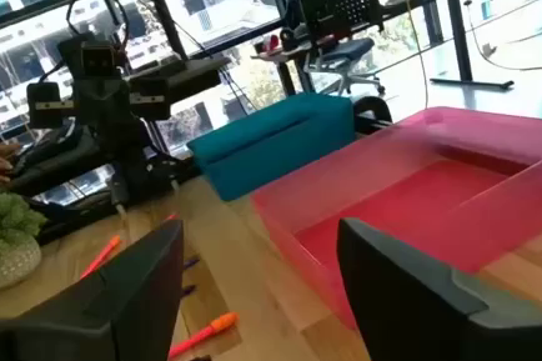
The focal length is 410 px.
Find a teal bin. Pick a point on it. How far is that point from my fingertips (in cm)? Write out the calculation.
Where the fingertips would meet: at (267, 236), depth ≈ 10.9 cm
Teal bin: at (296, 131), depth ≈ 62.5 cm
Forward = object depth - fingertip depth = 62.5 - 10.9 = 51.6 cm
Right of the fingertips ≈ 9.4 cm
Down from the fingertips ≈ -7.3 cm
Straight-line distance = sqrt(forward^2 + right^2 + down^2) = sqrt(51.6^2 + 9.4^2 + (-7.3)^2) = 53.0 cm
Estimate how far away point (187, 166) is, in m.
0.78
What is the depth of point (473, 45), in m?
3.40
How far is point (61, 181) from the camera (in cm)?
105.9
